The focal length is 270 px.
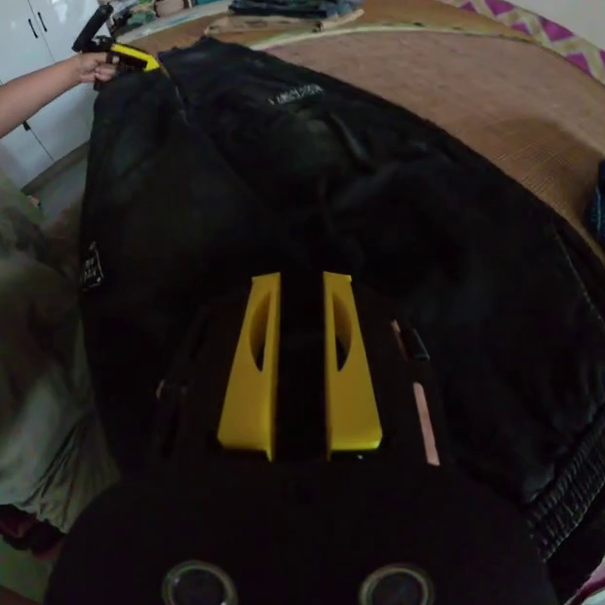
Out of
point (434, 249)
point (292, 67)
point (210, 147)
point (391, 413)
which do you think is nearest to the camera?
point (391, 413)

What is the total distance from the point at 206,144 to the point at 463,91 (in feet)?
1.821

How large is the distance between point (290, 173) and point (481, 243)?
0.233 meters

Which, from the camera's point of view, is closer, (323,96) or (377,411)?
(377,411)

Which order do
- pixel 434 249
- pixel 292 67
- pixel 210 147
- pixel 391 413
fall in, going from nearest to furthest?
pixel 391 413 → pixel 434 249 → pixel 210 147 → pixel 292 67

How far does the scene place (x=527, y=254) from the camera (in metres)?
0.231

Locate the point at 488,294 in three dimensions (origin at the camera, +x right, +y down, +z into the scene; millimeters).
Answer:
(170, -4, 218)

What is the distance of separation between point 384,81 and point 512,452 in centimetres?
64.0

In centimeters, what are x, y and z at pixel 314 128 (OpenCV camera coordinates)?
(1.7, -25.4, 35.2)

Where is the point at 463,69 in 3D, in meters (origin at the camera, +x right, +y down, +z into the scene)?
(0.436, -0.610, 0.488)

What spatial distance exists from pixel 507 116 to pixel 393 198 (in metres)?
0.426

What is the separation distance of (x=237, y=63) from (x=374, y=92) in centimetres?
36.0

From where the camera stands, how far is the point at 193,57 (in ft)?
1.788

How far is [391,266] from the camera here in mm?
242

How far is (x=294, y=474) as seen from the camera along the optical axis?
0.167 ft

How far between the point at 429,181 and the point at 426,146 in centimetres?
8.6

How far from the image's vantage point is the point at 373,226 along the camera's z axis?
0.866 feet

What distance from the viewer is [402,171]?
29.4 cm

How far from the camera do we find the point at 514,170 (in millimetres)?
314

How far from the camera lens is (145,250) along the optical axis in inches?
11.03

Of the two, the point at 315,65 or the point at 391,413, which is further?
the point at 315,65

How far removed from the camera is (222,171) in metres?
0.319

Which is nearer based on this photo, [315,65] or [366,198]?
[366,198]
